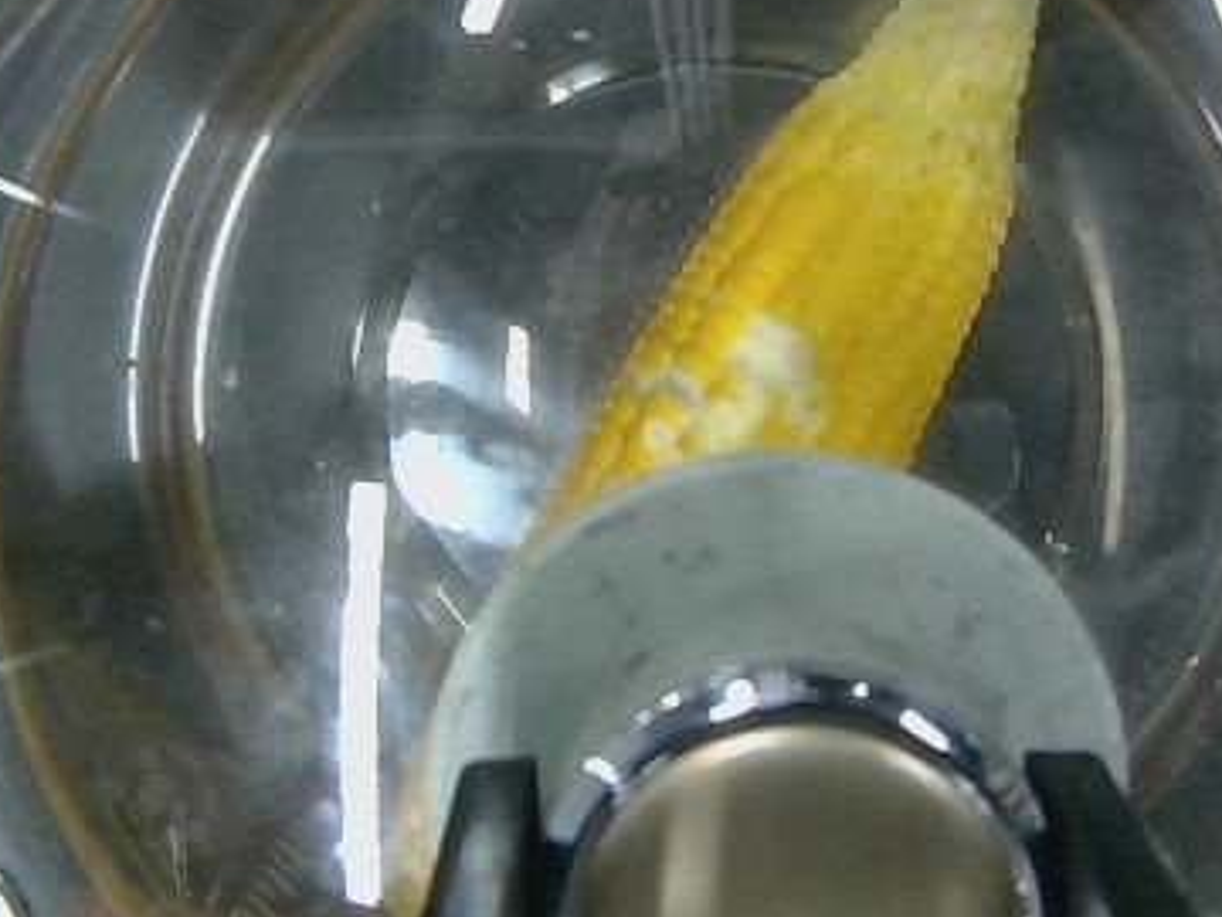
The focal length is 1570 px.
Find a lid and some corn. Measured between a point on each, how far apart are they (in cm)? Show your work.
Lid: at (235, 256), depth ≈ 25.0 cm
Corn: at (809, 324), depth ≈ 22.8 cm
Difference in the image plane ≈ 9.0 cm
Depth difference = 25.0 - 22.8 = 2.2 cm
Straight-line distance = √(difference in the image plane² + depth difference²) = √(9.0² + 2.2²) = 9.3 cm
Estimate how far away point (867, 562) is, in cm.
15.5
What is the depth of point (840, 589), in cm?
15.4
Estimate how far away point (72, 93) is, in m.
0.205
